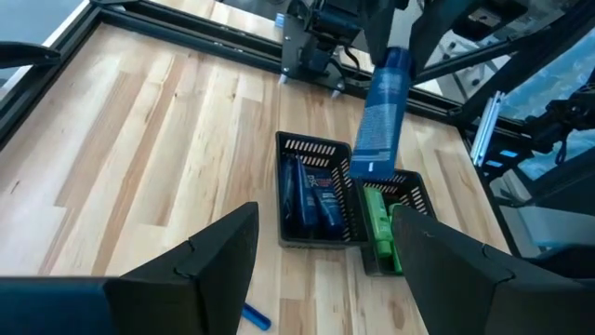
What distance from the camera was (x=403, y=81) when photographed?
226mm

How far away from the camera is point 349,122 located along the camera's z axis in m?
0.562

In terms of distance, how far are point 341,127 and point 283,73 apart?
0.145m

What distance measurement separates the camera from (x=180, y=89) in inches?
18.27

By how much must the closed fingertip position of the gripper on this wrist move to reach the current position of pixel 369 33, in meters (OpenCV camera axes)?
(0.046, -0.129, 0.131)

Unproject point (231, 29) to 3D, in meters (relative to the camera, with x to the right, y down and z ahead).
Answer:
(-0.130, -0.267, 0.569)

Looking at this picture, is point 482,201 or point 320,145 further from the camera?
point 482,201

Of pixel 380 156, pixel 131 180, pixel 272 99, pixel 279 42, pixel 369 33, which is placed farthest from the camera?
pixel 279 42

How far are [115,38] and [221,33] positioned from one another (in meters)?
0.175

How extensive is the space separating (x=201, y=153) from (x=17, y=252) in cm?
21.1

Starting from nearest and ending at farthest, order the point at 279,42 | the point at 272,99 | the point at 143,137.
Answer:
the point at 143,137
the point at 272,99
the point at 279,42

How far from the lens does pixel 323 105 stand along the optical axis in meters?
0.564

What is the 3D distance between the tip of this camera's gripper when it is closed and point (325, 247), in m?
0.266

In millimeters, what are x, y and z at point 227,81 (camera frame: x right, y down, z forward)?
(-122, -150, 511)

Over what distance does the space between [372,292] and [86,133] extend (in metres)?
0.408

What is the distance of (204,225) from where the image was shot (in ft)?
1.164

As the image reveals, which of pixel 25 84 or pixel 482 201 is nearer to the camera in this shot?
pixel 25 84

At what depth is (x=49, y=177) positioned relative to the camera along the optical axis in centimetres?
32.6

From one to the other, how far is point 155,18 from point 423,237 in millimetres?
608

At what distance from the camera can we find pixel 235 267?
0.262 feet

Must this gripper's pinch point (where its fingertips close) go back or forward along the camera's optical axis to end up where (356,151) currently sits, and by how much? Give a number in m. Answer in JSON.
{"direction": "forward", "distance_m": 0.124}

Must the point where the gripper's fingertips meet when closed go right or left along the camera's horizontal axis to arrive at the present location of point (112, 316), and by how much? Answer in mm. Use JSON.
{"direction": "left", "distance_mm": 32}

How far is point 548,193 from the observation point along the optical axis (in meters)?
2.041

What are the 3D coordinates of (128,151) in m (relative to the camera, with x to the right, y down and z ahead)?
(-0.214, -0.023, 0.376)

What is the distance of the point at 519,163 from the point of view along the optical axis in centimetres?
77.1

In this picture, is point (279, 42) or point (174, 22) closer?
point (174, 22)

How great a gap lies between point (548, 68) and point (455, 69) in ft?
7.294
